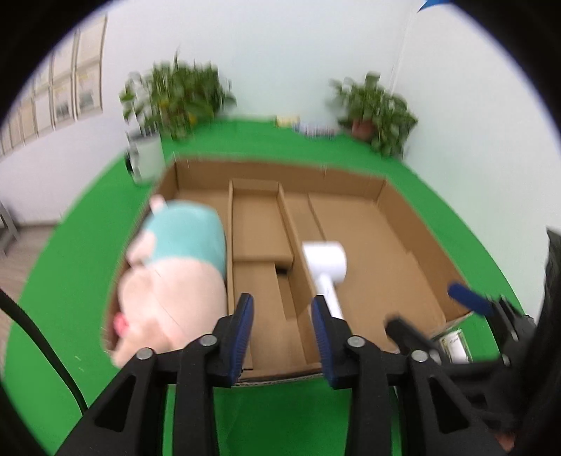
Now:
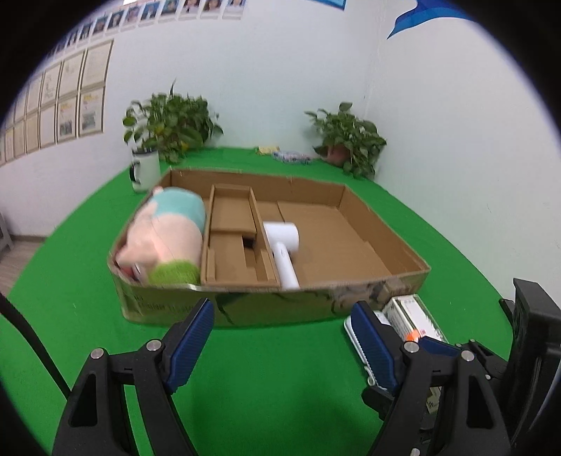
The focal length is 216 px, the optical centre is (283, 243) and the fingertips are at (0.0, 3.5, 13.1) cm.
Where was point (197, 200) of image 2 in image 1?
[212, 219]
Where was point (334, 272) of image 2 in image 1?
[380, 299]
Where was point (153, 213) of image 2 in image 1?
[151, 257]
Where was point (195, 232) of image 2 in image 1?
[214, 287]
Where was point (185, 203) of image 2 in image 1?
[195, 234]
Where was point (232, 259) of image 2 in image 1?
[266, 308]
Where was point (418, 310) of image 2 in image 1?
[459, 349]
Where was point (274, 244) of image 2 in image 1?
[318, 279]
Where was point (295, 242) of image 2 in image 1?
[341, 271]
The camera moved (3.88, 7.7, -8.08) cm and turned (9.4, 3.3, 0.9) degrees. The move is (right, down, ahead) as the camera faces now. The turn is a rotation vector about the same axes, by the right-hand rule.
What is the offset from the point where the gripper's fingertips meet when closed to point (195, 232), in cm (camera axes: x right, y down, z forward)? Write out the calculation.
Same point in image 1: (214, 287)
Lens distortion: small
Without the rotation = (214, 287) rotated by (-9.4, -3.3, -0.9) degrees = (197, 328)
Disparity in y = 328 - 232 = 96 px
Pixels from centre = 328 - 243 = 85 px
Depth = (focal length × move down - pixels from centre × move ahead) / disparity = (216 × 7.7 - 85 × (-8.08)) / 96 = (1663.2 - (-686.8)) / 96 = 2350 / 96 = 24.5 cm
Right of the camera ≈ -10.6 cm
Down from the camera ≈ -1.3 cm
Offset = (right, down, depth) - fingertips = (-10.6, -1.3, 24.5) - (0.0, 3.5, 13.1) = (-10.6, -4.8, 11.4) cm
Between the fingers? no
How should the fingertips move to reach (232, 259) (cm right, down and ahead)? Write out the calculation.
Same point in image 1: (266, 308)
Lens distortion: small
Without the rotation = (266, 308) rotated by (-9.4, -3.3, -0.9) degrees = (253, 350)
Disparity in y = 350 - 259 = 91 px
Pixels from centre = 350 - 243 = 107 px
Depth = (focal length × move down - pixels from centre × move ahead) / disparity = (216 × 7.7 - 107 × (-8.08)) / 91 = (1663.2 - (-864.56)) / 91 = 2527.76 / 91 = 27.8 cm
Right of the camera = (x - centre x) × depth / focal length = (232 - 283) × 27.8 / 216 = -6.6 cm
Down from the camera = (y - centre y) × depth / focal length = (259 - 243) × 27.8 / 216 = 2.1 cm
Offset = (right, down, depth) - fingertips = (-6.6, 2.1, 27.8) - (0.0, 3.5, 13.1) = (-6.6, -1.4, 14.7) cm
Between the fingers? no
